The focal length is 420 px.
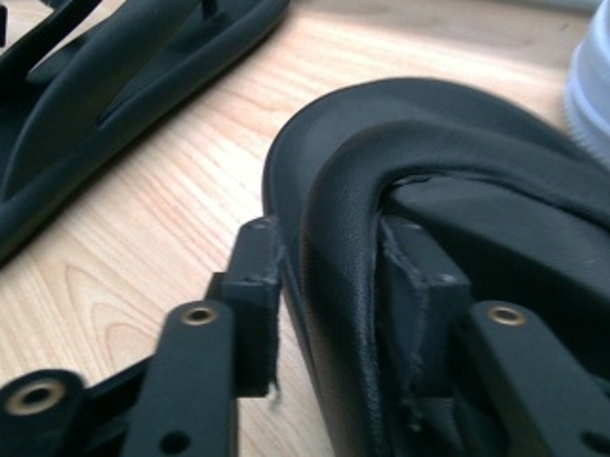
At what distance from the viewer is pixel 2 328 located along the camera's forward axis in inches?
7.33

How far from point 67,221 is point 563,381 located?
22.6cm

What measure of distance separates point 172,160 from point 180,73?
0.159 feet

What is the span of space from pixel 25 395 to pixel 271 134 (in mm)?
171

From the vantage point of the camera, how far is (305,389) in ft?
0.457

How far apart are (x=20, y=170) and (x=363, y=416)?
19.2 cm

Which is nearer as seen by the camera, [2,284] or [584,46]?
[584,46]

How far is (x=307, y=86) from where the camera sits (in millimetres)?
223

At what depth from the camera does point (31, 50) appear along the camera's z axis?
22.7cm

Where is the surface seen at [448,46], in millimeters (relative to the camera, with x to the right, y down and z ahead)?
(73, -93, 212)

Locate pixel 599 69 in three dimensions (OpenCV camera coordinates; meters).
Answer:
(0.096, -0.052, 0.136)

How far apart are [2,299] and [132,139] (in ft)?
0.348

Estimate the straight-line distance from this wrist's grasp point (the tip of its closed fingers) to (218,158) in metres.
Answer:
0.117

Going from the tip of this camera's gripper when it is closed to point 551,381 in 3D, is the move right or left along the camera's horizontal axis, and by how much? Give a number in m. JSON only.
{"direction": "right", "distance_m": 0.027}

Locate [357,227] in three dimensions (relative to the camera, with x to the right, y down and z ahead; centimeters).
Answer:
(1.2, 0.0, 9.7)

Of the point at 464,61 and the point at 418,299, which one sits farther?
the point at 464,61

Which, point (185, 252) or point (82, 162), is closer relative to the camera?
point (185, 252)

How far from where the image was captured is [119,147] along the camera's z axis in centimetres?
21.6

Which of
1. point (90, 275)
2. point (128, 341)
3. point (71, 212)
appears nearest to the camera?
point (128, 341)

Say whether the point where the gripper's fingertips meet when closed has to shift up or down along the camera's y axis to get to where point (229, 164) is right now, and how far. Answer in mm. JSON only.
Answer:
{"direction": "up", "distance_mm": 38}

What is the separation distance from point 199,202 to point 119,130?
0.062 m

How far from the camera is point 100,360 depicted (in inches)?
6.47

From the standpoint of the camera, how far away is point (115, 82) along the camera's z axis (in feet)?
0.657

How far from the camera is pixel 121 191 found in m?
0.216

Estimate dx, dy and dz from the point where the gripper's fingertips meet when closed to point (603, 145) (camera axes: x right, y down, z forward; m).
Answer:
(0.089, -0.033, 0.021)

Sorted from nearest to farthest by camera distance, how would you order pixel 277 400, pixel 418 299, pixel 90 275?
1. pixel 418 299
2. pixel 277 400
3. pixel 90 275

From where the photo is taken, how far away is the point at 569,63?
0.187m
